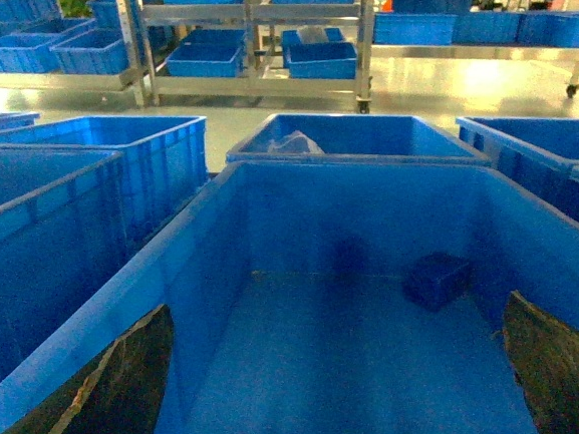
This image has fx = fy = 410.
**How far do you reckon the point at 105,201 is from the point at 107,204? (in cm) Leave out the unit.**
0.7

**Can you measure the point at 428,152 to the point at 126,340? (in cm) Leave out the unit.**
76.7

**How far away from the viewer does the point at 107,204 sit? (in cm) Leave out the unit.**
53.4

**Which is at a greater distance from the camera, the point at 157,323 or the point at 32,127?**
point at 32,127

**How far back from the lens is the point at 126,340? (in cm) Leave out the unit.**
8.2

